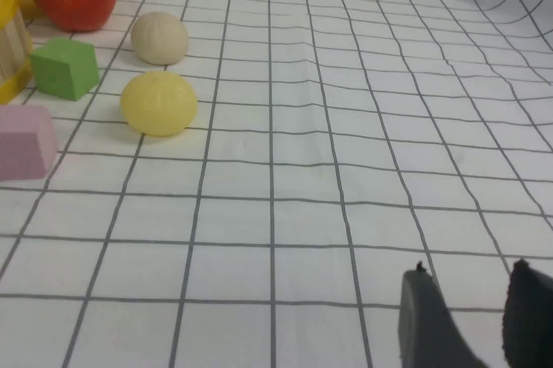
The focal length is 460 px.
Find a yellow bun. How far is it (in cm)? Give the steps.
Pixel: (160, 98)
Edges: (120, 103), (196, 103)
Apparent span = 196 − 120 = 76 px
Physical span ≈ 5.4 cm
Depth = focal length × physical span ÷ apparent span = 460 × 5.4 ÷ 76 = 32.7 cm
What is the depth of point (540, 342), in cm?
10.3
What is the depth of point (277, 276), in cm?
27.4
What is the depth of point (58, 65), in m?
0.363
